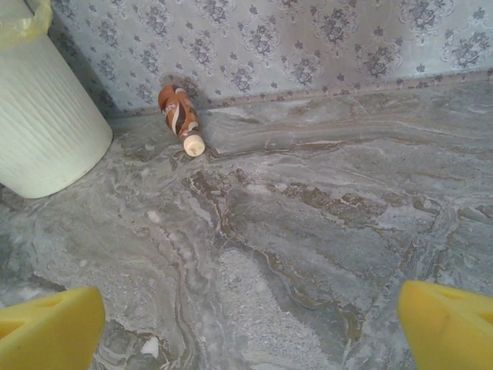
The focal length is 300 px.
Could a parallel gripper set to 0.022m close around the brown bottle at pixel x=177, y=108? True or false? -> false
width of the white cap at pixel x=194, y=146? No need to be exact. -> 0.03m
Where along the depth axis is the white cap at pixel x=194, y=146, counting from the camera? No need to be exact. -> 0.48m
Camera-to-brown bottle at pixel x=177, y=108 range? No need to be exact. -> 0.51m
